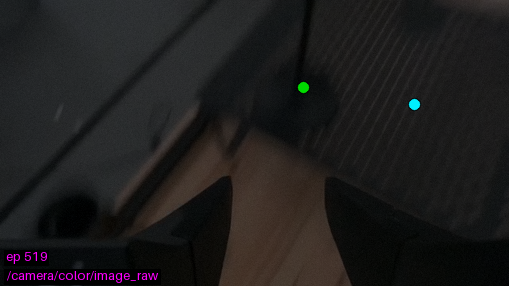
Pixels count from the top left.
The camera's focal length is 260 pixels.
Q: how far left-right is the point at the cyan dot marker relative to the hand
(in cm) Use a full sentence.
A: Measured sideways from the fingers, the position of the point at the cyan dot marker is 11.4 centimeters right.
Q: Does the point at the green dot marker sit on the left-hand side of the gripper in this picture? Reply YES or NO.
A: NO.
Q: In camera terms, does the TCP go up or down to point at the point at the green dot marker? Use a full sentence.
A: To line up on the point at the green dot marker, the camera view shows the gripper should go up.
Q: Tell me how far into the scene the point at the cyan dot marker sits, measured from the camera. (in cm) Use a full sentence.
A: The camera sees the point at the cyan dot marker at a depth of 20.1 centimeters.
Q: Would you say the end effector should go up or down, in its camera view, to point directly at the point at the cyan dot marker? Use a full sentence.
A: To point straight at the point at the cyan dot marker, the robot's hand shifts in its camera picture up.
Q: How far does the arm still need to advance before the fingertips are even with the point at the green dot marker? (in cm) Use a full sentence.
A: The along-axis distance from the fingertips to the point at the green dot marker works out to 10.4 centimeters.
